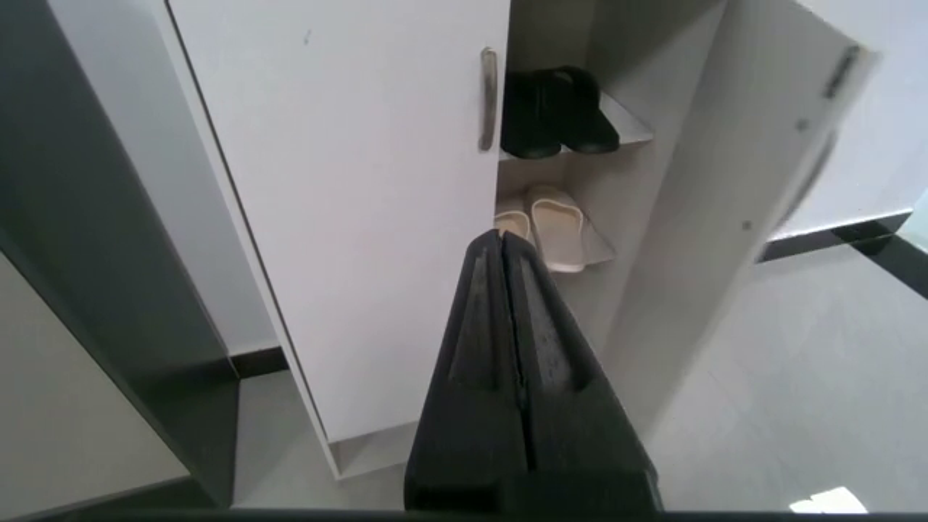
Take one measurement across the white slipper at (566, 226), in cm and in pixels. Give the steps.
Real span ~ 8.2 cm
Endpoints: (536, 234), (584, 222)
Span in pixels = sqrt((584 - 536)**2 + (234 - 222)**2) = 49 px
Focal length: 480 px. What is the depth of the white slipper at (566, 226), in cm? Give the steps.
Distance = focal length * real span / span in pixels = 480 * 8.2 / 49 = 80.3 cm
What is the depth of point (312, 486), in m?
0.84
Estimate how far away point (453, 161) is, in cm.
44.8
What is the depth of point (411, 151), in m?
0.43
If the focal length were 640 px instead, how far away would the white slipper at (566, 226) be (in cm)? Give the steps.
Distance = focal length * real span / span in pixels = 640 * 8.2 / 49 = 107.1 cm
